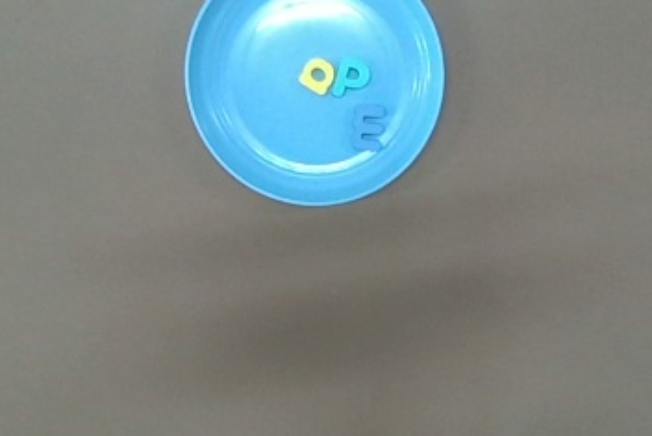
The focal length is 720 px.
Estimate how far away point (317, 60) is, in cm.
56.0
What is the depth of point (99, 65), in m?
0.568
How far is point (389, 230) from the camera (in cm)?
59.8
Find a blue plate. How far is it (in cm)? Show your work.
Location: (315, 75)
Opposite edges: (186, 75), (443, 75)
Span in pixels = 443 − 186 = 257 px
Real span ≈ 19.6 cm
Depth = focal length × real span / span in pixels = 720 × 19.6 / 257 = 54.9 cm
